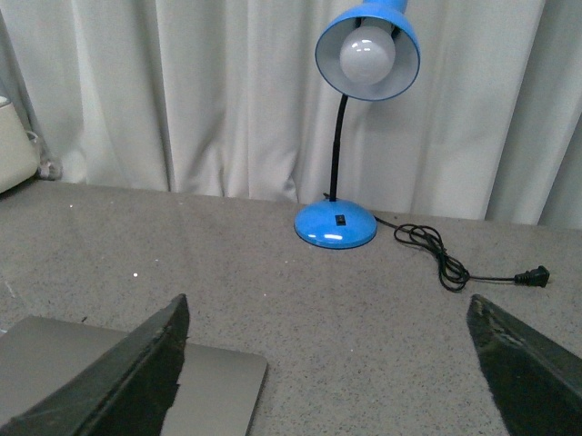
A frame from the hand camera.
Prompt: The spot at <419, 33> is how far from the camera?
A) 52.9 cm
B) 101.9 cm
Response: A)

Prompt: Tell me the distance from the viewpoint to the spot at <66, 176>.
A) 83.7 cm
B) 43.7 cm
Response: A)

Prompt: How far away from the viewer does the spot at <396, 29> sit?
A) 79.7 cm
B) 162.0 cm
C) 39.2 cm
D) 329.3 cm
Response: C)

